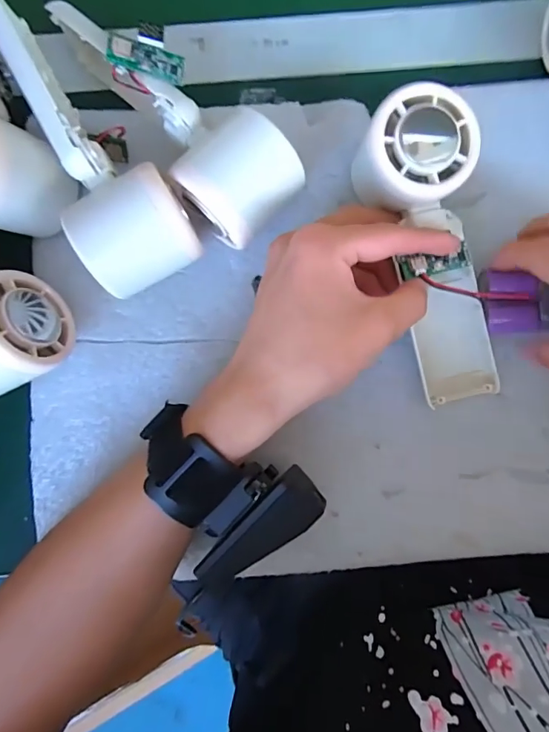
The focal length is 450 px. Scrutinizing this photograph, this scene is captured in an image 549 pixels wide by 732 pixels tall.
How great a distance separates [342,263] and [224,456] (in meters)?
0.104

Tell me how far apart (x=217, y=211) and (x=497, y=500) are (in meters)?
0.221

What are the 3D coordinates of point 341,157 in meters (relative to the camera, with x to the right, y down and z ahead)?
(0.042, -0.129, 0.269)

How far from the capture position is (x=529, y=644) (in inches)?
9.09

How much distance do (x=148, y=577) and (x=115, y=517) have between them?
33 mm

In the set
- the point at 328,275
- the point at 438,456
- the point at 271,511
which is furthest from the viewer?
the point at 438,456

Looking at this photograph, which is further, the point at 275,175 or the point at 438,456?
the point at 438,456

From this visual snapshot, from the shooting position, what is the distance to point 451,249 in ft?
0.735

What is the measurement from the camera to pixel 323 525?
263 millimetres

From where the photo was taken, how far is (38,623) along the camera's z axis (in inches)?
8.72

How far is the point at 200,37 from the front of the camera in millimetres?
289

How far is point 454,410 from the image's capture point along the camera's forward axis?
0.260 meters

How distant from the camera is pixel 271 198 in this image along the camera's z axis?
0.763 ft

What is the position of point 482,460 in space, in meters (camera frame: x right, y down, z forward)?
(0.120, 0.054, 0.258)

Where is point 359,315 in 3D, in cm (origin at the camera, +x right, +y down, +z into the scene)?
(4.0, -2.4, 20.7)

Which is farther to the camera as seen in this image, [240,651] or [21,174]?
[240,651]

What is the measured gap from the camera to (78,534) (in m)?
0.230

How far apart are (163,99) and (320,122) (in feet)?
0.316

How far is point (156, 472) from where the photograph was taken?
21.0cm

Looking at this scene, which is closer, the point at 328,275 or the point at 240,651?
the point at 328,275

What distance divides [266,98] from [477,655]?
348 mm

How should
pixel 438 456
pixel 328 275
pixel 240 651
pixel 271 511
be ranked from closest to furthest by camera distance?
pixel 328 275 < pixel 271 511 < pixel 438 456 < pixel 240 651

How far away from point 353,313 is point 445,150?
9.7cm
